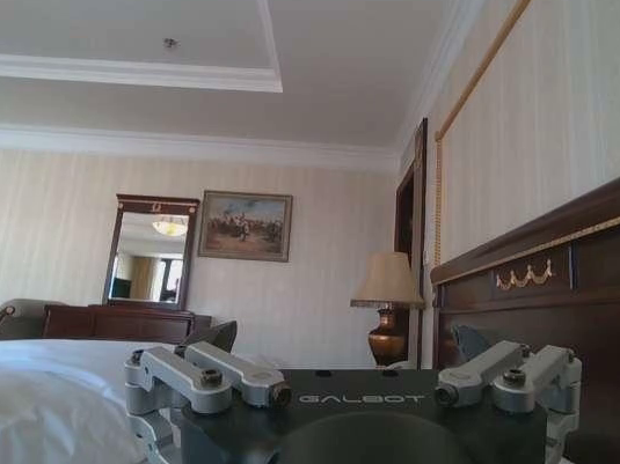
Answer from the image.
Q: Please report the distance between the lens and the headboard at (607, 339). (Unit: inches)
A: 32.7
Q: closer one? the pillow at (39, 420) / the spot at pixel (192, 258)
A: pillow at (39, 420)
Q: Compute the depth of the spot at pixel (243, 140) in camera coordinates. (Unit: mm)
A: 4154
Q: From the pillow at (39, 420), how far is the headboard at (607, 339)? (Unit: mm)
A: 1032
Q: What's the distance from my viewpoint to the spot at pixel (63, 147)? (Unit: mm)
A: 4236
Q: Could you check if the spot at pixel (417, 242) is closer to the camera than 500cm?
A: yes
